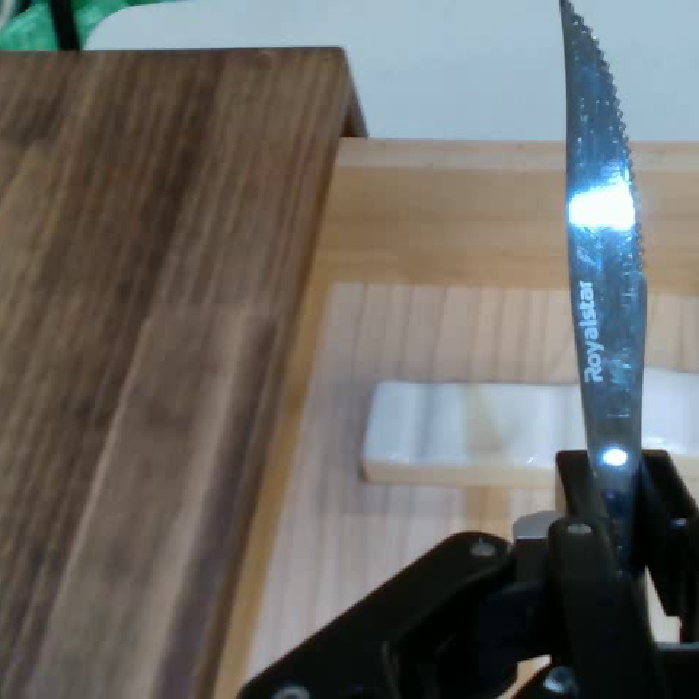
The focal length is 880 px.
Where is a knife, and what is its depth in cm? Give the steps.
Pixel: (606, 255)
Endpoints: (571, 284), (644, 278)
Size in the image = √((644 - 571)² + (284 - 278)²) = 73 px
True size ≈ 1.4 cm
Depth = focal length × true size / size in the image = 880 × 1.4 / 73 = 16.9 cm
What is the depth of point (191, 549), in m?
0.269
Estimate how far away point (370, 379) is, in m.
0.417
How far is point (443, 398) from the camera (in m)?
0.388
